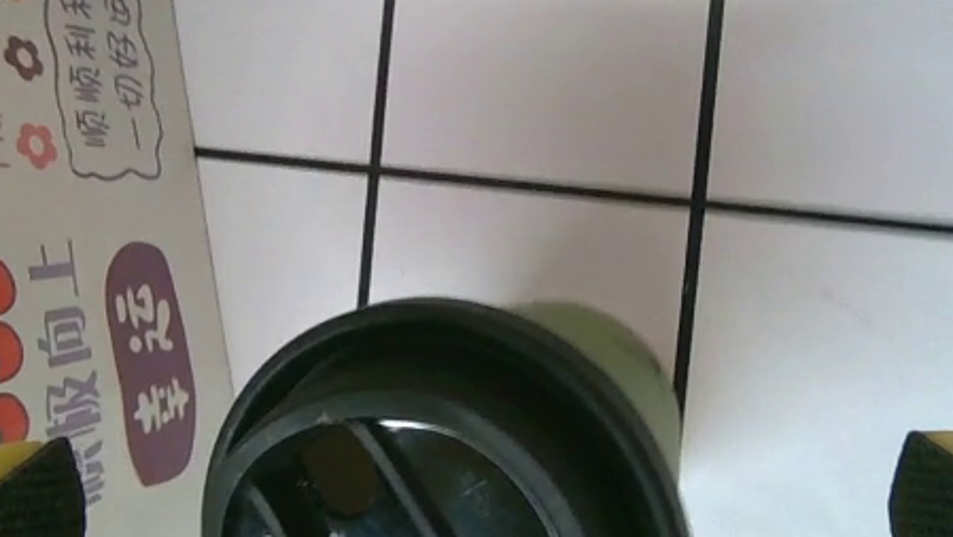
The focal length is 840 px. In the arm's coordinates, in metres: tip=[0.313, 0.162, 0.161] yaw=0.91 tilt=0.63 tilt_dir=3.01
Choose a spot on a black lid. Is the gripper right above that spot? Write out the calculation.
Black lid: at (438, 493)
Going straight down, the gripper lands at: (566, 413)
Gap right in the picture ≈ -0.020 m
Gap up in the picture ≈ -0.013 m
Picture right, in the arm's axes = (cos(yaw), sin(yaw)) = (cos(0.91), sin(0.91)) = (0.614, 0.790)
Picture up, in the arm's axes = (-sin(yaw), cos(yaw)) = (-0.790, 0.614)
Move = gap right · picture right + gap up · picture up = -0.020 · (0.614, 0.790) + (-0.013) · (-0.790, 0.614) = (-0.002, -0.024) m
Goal = tip + move = (0.313, 0.162) + (-0.002, -0.024) = (0.311, 0.138) m
Length of the move = √((-0.002)² + (-0.024)²) = 0.024 m
Lined up (within 0.02 m)? 0.024 ≥ 0.02, so no
